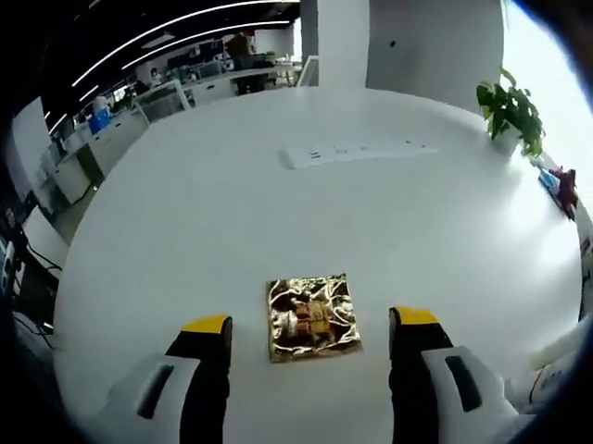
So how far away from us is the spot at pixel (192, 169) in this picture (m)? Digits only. 0.270
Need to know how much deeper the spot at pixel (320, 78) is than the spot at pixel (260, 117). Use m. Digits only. 1.560
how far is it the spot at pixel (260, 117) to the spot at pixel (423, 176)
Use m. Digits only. 0.367
